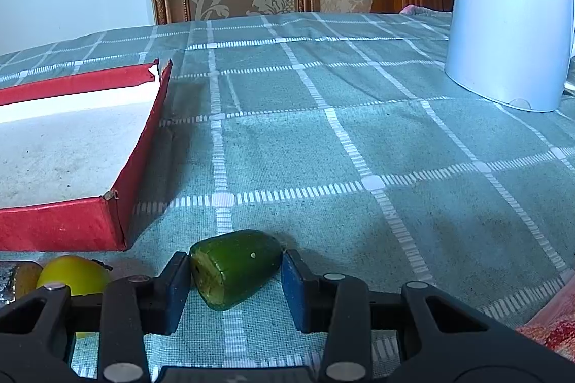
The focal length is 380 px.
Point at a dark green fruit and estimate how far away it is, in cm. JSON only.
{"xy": [234, 264], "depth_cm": 14.7}
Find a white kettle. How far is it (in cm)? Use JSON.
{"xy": [513, 44], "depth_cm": 27.5}
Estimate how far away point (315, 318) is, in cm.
9.3
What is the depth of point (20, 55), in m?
0.586
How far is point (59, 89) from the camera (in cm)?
32.3
